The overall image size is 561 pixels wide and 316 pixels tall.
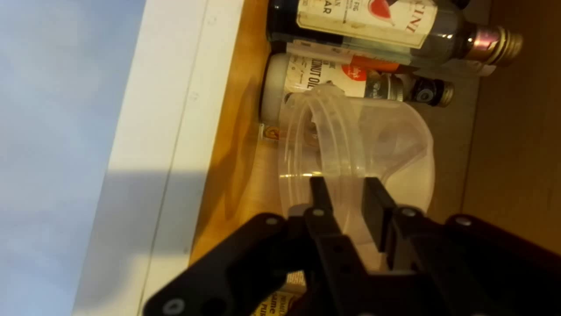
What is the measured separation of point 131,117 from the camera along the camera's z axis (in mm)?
162

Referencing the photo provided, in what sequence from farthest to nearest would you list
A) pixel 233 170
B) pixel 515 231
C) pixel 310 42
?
pixel 515 231
pixel 310 42
pixel 233 170

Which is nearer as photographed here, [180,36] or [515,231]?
[180,36]

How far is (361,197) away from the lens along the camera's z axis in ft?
0.546

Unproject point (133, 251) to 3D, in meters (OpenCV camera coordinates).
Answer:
(-0.073, 0.045, 0.158)

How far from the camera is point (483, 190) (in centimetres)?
40.0

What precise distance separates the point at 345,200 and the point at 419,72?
0.306 meters

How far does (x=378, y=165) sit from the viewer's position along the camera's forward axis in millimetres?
176

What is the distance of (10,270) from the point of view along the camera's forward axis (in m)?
0.455

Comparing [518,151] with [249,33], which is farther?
[518,151]

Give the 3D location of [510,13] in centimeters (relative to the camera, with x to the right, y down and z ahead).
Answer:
(29.3, -18.7, 41.4)

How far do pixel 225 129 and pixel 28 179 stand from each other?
1.418 feet

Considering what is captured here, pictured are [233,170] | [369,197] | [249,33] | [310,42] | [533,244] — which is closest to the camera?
[533,244]

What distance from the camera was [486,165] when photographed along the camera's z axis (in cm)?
40.3

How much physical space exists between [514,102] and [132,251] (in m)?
0.421

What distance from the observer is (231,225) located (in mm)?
295

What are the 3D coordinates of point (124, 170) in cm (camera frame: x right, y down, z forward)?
(-7.9, 0.6, 16.0)

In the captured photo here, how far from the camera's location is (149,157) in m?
0.161

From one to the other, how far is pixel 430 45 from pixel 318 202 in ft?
0.642

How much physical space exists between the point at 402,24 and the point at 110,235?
0.811 ft

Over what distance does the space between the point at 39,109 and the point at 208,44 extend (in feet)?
1.412

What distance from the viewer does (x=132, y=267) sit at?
15.7cm

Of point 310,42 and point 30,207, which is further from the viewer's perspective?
point 30,207
